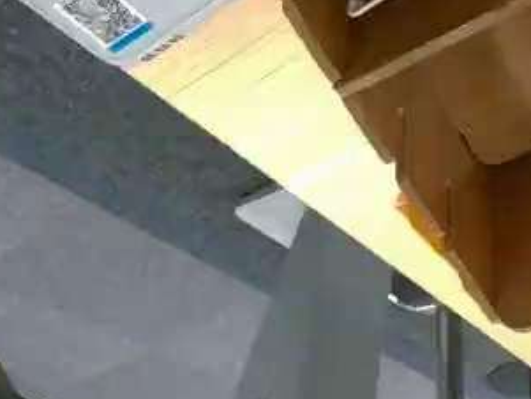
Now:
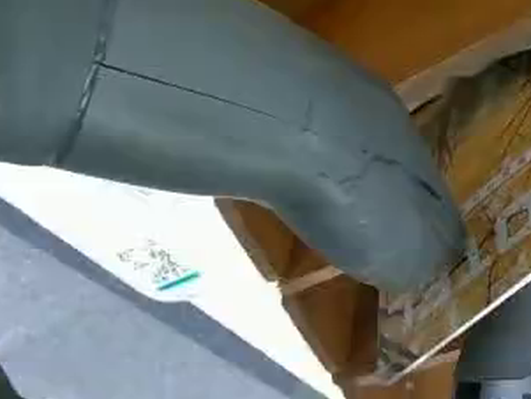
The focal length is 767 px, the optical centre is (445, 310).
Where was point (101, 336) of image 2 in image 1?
[78, 246]
